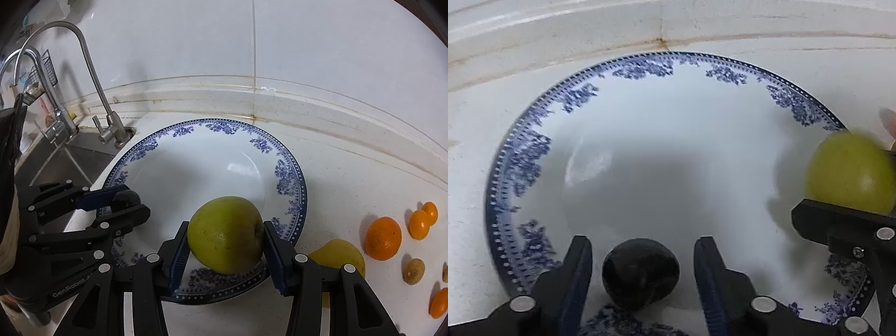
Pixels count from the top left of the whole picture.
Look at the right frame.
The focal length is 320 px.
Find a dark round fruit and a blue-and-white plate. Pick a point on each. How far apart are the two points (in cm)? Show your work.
Dark round fruit: at (641, 274), depth: about 10.6 cm
Blue-and-white plate: at (554, 144), depth: about 17.6 cm
Gap in the image plane: about 7.0 cm
Depth gap = 17.6 - 10.6 = 7.0 cm
Distance = sqrt(gap in the image plane^2 + depth gap^2) = sqrt(7.0^2 + 7.0^2) = 9.9 cm
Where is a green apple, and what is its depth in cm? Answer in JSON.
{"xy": [851, 173], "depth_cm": 11.4}
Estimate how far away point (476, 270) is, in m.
0.134
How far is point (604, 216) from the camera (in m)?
0.151
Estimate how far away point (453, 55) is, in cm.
21.0
